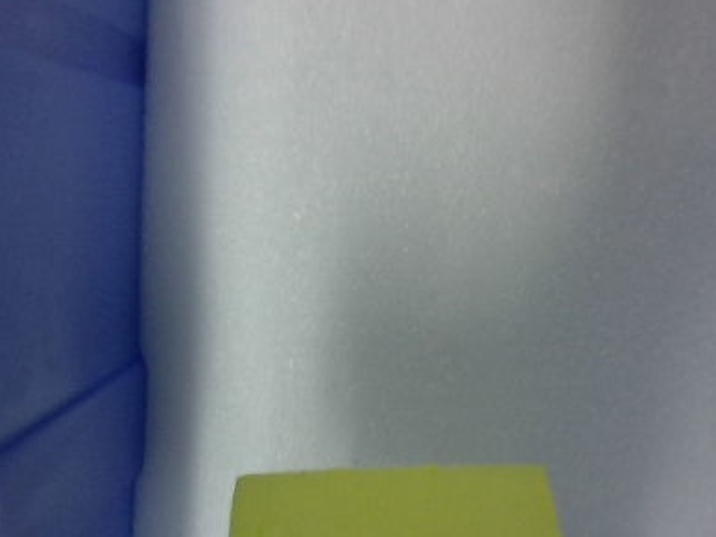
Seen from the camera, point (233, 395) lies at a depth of 0.23 m.
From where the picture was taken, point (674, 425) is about 0.22 m away.
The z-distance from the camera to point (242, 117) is 0.22 m.
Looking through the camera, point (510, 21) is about 0.21 m away.
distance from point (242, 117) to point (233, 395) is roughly 0.07 m
